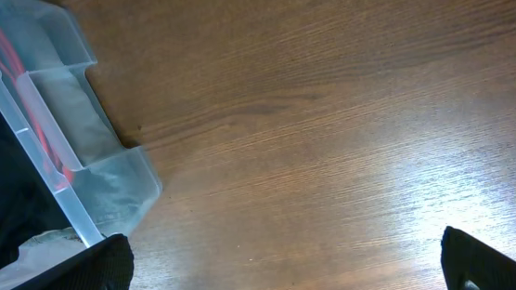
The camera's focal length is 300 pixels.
Estimate the left/right move needed to align the gripper with the black garment near (21, 214). Use a full sentence. Answer: Laterally, the black garment near (21, 214) lies away from the gripper tips by 26.6cm to the left.
Approach-axis distance from fingertips to the black garment near (21, 214), please. Use a full sentence. Answer: Along the gripper's pointing direction, the black garment near (21, 214) lies ahead of the fingertips by 17.9cm.
